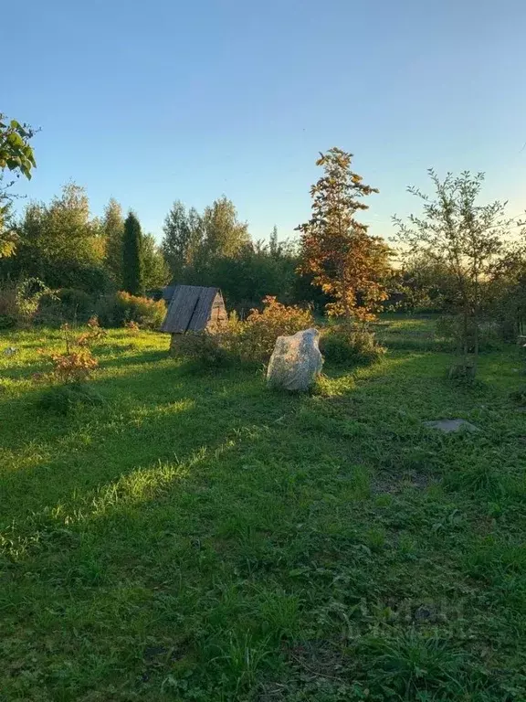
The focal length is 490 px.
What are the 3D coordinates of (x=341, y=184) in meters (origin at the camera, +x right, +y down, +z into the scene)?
(1.93, -4.07, 11.96)

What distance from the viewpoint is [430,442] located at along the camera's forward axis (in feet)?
18.2

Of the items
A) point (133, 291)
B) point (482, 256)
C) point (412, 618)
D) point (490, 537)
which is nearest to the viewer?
point (412, 618)

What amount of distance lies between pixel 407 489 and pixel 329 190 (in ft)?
30.2

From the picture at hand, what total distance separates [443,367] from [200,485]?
8.04m

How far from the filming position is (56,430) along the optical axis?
5828 mm

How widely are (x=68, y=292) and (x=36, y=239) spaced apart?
3.88 metres

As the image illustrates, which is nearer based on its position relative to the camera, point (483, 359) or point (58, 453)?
point (58, 453)

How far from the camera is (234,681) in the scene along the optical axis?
2.24 metres

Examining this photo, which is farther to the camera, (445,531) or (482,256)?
(482,256)

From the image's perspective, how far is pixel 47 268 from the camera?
2261cm

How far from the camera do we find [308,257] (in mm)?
12438

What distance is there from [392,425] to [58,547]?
4181mm

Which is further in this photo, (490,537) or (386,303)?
(386,303)

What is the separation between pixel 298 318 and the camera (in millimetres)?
11609

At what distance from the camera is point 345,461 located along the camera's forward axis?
16.6 ft

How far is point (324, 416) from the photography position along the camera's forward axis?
6645 mm

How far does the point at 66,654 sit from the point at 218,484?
204 cm

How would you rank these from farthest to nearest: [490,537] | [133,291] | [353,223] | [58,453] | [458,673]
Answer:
1. [133,291]
2. [353,223]
3. [58,453]
4. [490,537]
5. [458,673]

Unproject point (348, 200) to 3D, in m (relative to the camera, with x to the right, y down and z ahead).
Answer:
(2.09, -3.68, 12.00)

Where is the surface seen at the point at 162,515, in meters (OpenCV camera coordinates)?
(-0.77, 1.26, 3.74)

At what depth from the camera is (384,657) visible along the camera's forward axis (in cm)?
231

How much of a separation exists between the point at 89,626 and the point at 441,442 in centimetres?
412
